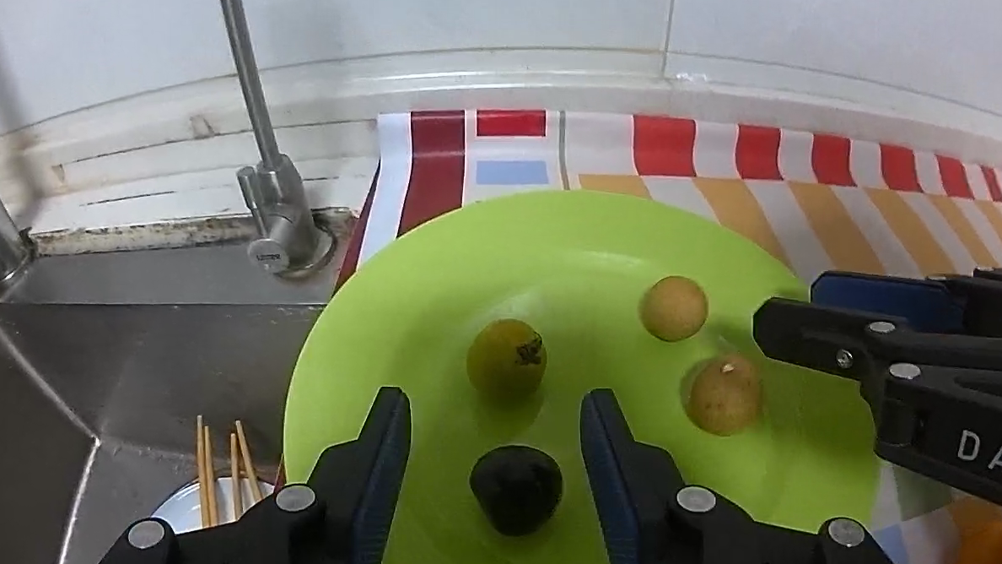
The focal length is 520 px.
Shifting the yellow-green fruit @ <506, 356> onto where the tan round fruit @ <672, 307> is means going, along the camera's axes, 6.6 cm right, 1.4 cm up and 2.1 cm forward.
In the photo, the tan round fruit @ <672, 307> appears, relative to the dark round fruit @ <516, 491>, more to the right.
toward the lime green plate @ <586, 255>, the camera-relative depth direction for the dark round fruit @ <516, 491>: farther
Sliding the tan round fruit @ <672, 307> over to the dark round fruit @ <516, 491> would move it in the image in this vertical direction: down.
